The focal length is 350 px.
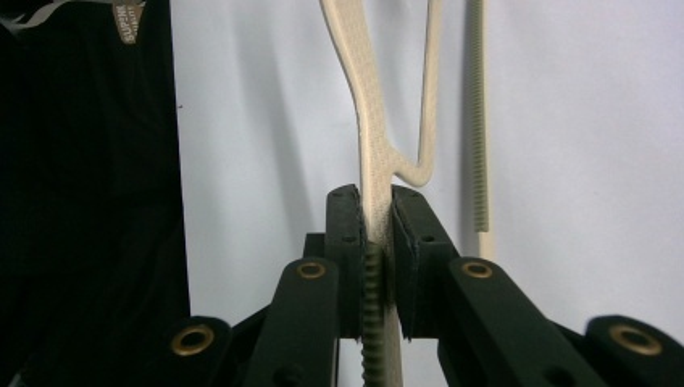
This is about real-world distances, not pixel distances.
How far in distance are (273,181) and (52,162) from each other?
14.8cm

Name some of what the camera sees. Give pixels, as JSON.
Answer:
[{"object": "hanger", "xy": [367, 121]}]

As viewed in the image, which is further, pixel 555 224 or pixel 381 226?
pixel 555 224

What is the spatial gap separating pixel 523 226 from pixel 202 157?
0.473ft

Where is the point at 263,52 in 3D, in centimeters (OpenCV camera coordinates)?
(-3.6, -6.7, 16.3)

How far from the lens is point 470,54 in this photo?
0.623 ft

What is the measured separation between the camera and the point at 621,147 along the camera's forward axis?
189 millimetres

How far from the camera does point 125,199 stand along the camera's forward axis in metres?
0.218

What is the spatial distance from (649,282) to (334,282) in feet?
0.581

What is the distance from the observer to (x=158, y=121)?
0.767ft

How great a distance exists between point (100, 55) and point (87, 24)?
3.3cm

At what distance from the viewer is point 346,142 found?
0.156 m

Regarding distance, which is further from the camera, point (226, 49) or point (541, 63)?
point (541, 63)

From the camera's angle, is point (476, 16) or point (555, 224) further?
point (476, 16)

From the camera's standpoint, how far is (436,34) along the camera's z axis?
189 millimetres

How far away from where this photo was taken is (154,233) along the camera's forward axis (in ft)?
0.694

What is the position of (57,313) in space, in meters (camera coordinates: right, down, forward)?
(-0.148, 0.062, 0.182)

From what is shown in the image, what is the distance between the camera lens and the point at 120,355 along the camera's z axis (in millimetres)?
180
